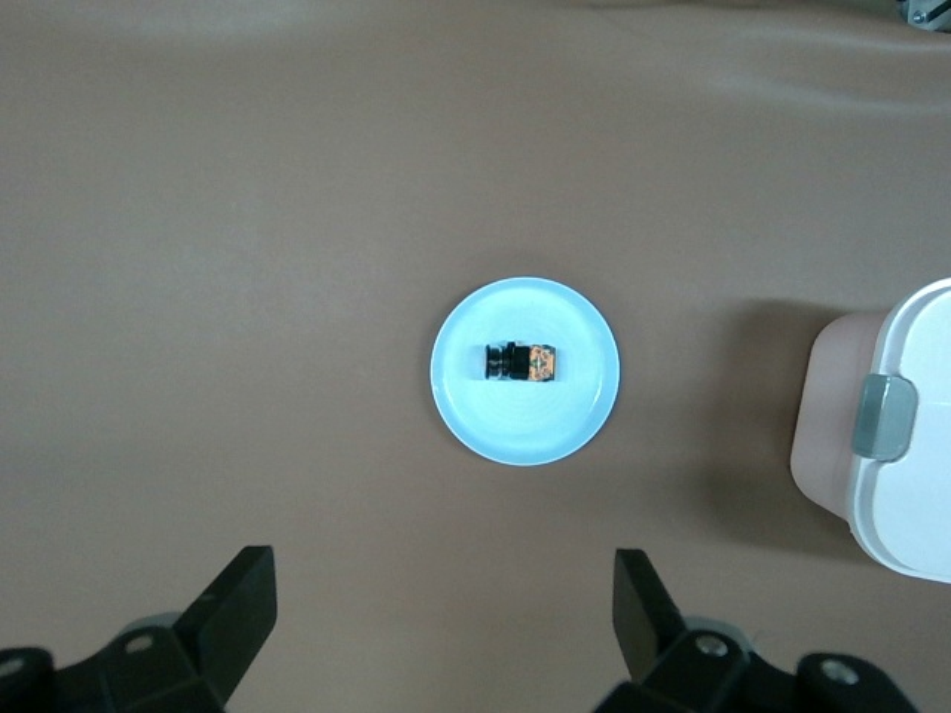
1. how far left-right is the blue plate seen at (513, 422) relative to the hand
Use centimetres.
right: 4.3 cm
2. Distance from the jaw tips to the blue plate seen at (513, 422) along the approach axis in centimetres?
~41.8 cm
